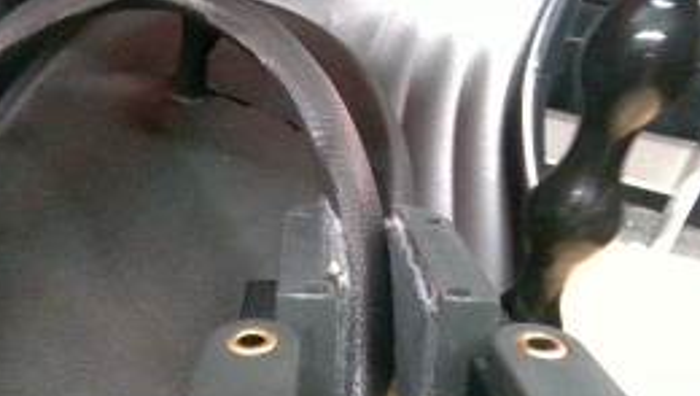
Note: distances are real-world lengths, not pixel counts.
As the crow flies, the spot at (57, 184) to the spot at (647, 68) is 13.7 cm.
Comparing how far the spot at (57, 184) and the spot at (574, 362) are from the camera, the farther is the spot at (57, 184).
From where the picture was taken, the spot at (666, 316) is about 39.5 cm away.
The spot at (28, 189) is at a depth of 15.0 cm.
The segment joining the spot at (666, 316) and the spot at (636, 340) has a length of 4.2 cm.
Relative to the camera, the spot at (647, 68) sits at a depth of 8.8 cm.
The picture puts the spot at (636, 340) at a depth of 36.8 cm.
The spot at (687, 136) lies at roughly 162.7 cm from the camera.
